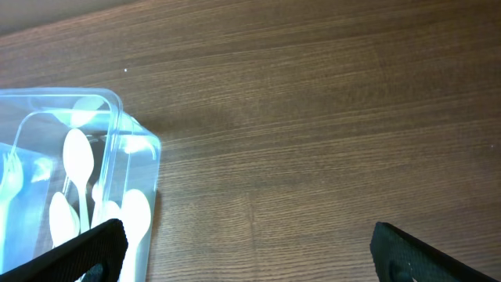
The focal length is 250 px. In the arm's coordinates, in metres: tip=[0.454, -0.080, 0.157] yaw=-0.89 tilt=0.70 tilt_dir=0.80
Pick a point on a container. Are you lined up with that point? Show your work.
Container: at (42, 112)
Spot straight below the gripper: (264, 218)
Error right in the picture ≈ -0.211 m
Error up in the picture ≈ 0.097 m
Picture right, in the arm's axes = (cos(yaw), sin(yaw)) = (cos(-0.89), sin(-0.89)) = (0.629, -0.777)
Picture up, in the arm's axes = (-sin(yaw), cos(yaw)) = (0.777, 0.629)
Move = error right × picture right + error up × picture up = -0.211 × (0.629, -0.777) + 0.097 × (0.777, 0.629) = (-0.057, 0.225) m
New position = tip + move = (0.454, -0.080) + (-0.057, 0.225) = (0.397, 0.145) m
Distance to move = √((-0.057)² + 0.225²) = 0.232 m
Lined up (within 0.02 m)? 0.232 ≥ 0.02, so no
